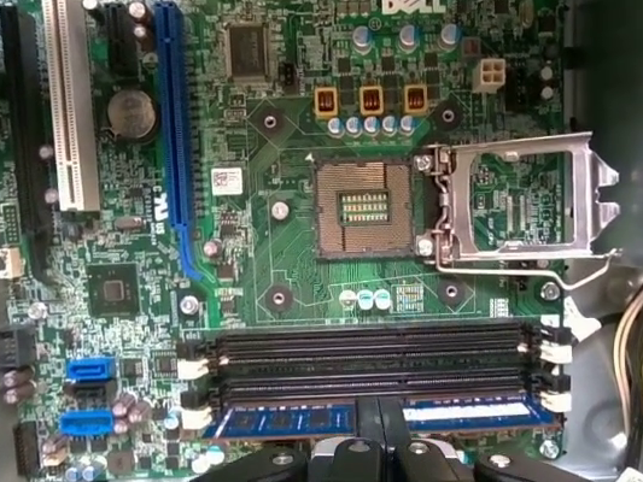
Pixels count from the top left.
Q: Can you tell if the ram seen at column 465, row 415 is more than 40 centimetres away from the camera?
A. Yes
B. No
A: B
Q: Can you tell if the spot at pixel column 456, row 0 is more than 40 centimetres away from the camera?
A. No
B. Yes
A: A
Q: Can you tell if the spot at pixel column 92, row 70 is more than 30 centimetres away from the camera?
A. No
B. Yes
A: A
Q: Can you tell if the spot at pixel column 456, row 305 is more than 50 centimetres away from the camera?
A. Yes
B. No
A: B
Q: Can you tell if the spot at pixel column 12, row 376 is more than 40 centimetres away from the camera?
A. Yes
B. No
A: B
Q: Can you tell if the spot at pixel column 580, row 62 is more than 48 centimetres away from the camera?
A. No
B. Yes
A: A
